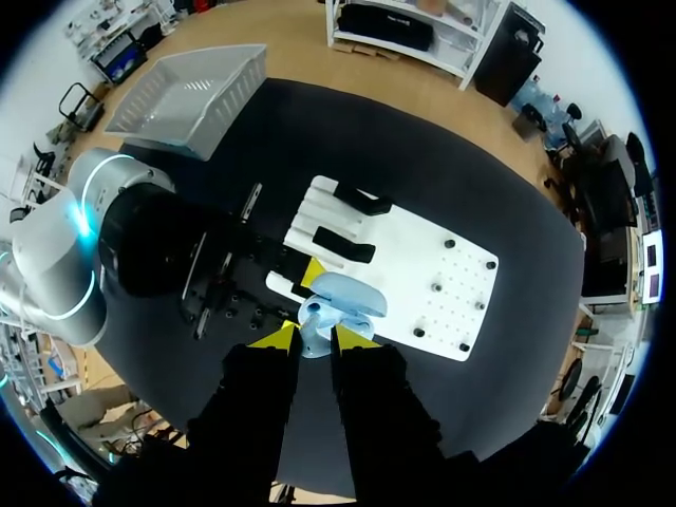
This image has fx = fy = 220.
Q: How much is the distance from the spot at 435,358 to the spot at 145,344? (in mm)
A: Approx. 449 millimeters.
Q: Give me the difference in range between the spot at 450,85 and the spot at 145,344, the first being farther. (in mm)
A: Approx. 938 millimeters.
Q: The spot at 402,71 — depth? (in mm)
A: Approx. 1223 millimeters.
Q: Compare the depth of the spot at 435,358 and the spot at 388,150. Which is farther?
A: The spot at 388,150.
Q: Tell me how far into the scene the spot at 355,240 sits, measured from the camera. (in mm)
A: Approx. 270 millimeters.
